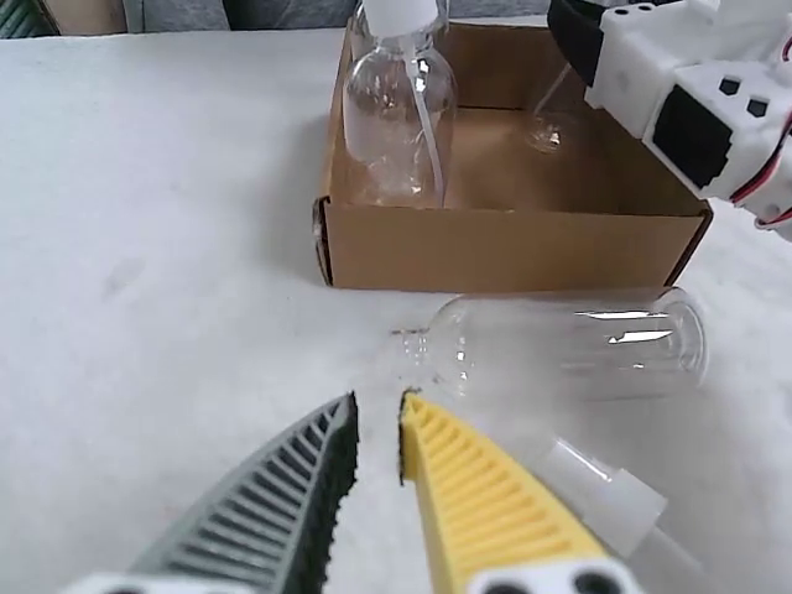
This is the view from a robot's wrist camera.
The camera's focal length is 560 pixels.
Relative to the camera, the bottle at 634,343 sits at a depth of twenty-two centimetres.
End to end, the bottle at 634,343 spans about twelve centimetres.
